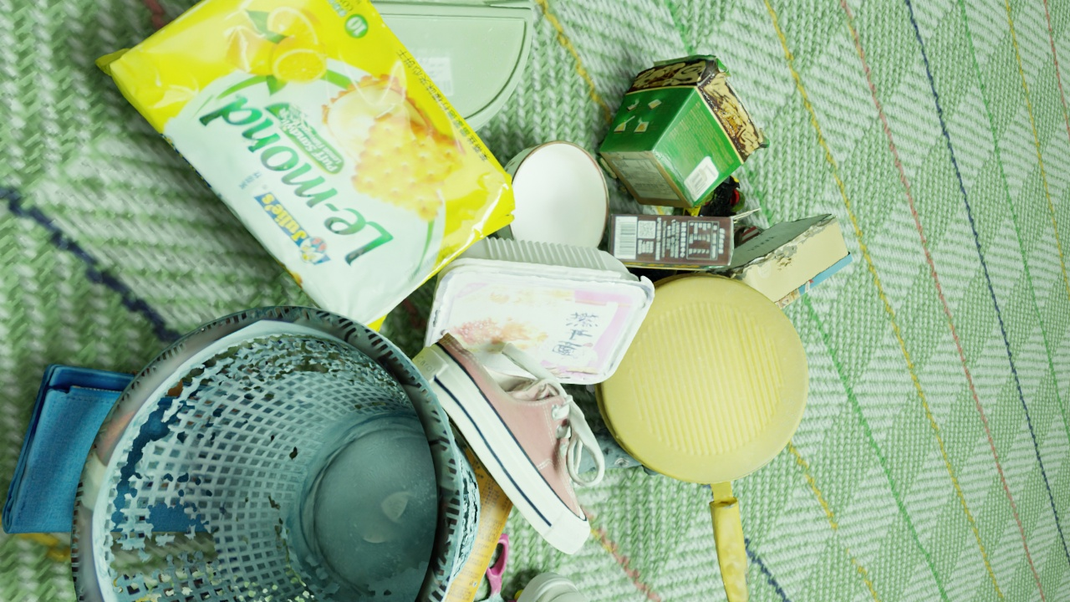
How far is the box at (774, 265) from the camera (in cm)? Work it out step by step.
Edges: (734, 279), (832, 215)
True size across the line of sight ≈ 12.4 cm
Size in pixels = sqrt((832 - 734)^2 + (279 - 215)^2) = 117 px
Focal length ≈ 770 px
Distance from the camera = focal length * true size / size in pixels = 770 * 12.4 / 117 = 81.6 cm
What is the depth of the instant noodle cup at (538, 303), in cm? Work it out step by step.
Edges: (439, 275), (638, 330)
True size across the line of sight ≈ 17.1 cm
Size in pixels = sqrt((638 - 439)^2 + (330 - 275)^2) = 206 px
Distance from the camera = focal length * true size / size in pixels = 770 * 17.1 / 206 = 63.9 cm
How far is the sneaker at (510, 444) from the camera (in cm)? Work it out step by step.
Edges: (443, 335), (587, 537)
True size across the line of sight ≈ 19.1 cm
Size in pixels = sqrt((587 - 443)^2 + (537 - 335)^2) = 248 px
Distance from the camera = focal length * true size / size in pixels = 770 * 19.1 / 248 = 59.3 cm
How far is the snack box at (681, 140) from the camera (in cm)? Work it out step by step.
Edges: (616, 176), (727, 73)
True size across the line of sight ≈ 14.6 cm
Size in pixels = sqrt((727 - 616)^2 + (176 - 73)^2) = 151 px
Distance from the camera = focal length * true size / size in pixels = 770 * 14.6 / 151 = 74.5 cm
